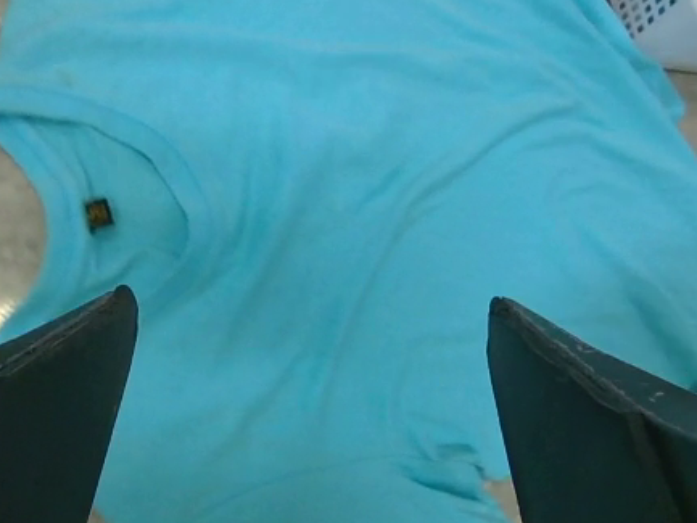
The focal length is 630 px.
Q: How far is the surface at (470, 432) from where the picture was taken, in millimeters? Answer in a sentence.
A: As far as I can tell, the surface at (470, 432) is 427 mm from the camera.
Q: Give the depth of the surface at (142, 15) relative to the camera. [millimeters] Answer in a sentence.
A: The depth of the surface at (142, 15) is 389 mm.
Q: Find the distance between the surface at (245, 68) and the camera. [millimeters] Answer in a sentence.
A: The distance between the lens and the surface at (245, 68) is 411 mm.
